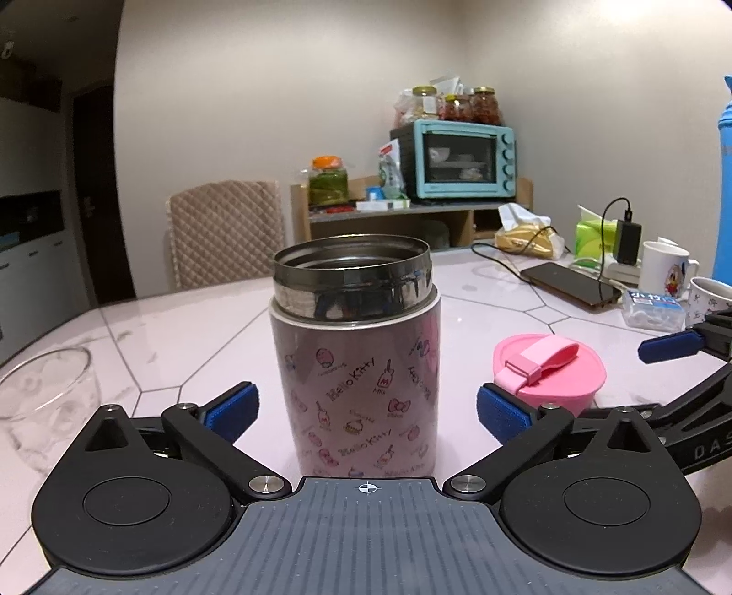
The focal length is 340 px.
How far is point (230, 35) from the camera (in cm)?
98.3
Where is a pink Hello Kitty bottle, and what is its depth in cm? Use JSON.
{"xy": [354, 308], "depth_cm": 13.1}
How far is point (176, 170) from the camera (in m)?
1.115
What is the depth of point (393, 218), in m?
1.319
